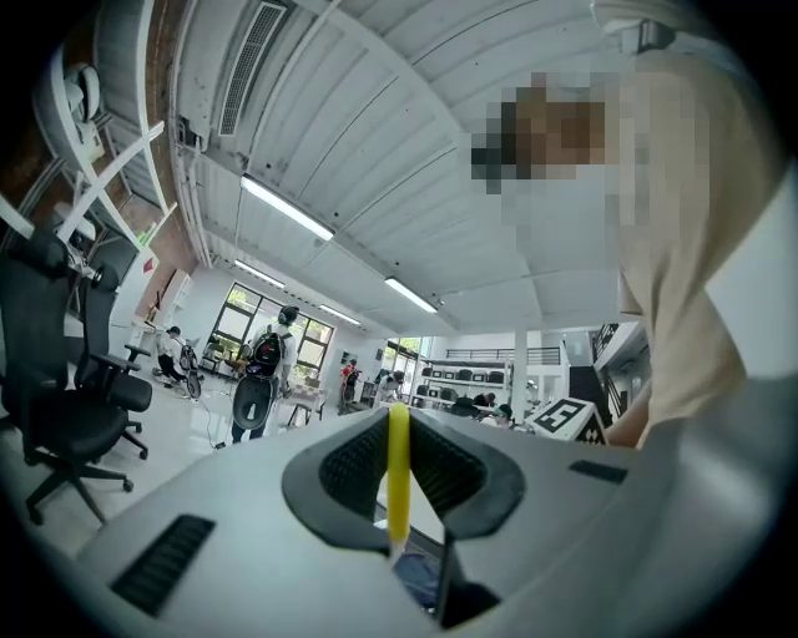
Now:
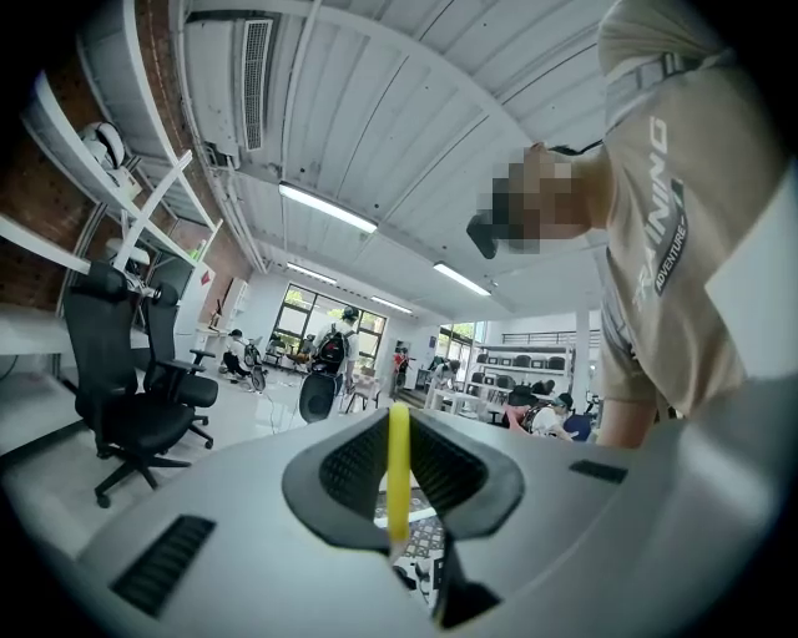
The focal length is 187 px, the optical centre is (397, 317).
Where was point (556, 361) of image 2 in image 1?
[496, 376]
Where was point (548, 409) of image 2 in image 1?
[489, 419]
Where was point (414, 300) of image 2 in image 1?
[363, 312]
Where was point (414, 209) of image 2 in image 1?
[372, 223]
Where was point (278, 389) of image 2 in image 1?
[215, 398]
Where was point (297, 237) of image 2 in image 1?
[250, 234]
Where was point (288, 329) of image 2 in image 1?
[228, 332]
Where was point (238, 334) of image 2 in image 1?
[177, 332]
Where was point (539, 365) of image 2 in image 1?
[480, 379]
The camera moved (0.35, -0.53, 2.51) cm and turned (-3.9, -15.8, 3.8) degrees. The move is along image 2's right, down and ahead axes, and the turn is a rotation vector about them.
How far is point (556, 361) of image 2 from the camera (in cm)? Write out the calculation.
Same point in image 1: (496, 376)
Lens distortion: too large to triangulate
Depth ≈ 248.7 cm
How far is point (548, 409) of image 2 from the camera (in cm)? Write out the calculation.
Same point in image 1: (489, 419)
Lens distortion: too large to triangulate
Depth ≈ 170.0 cm
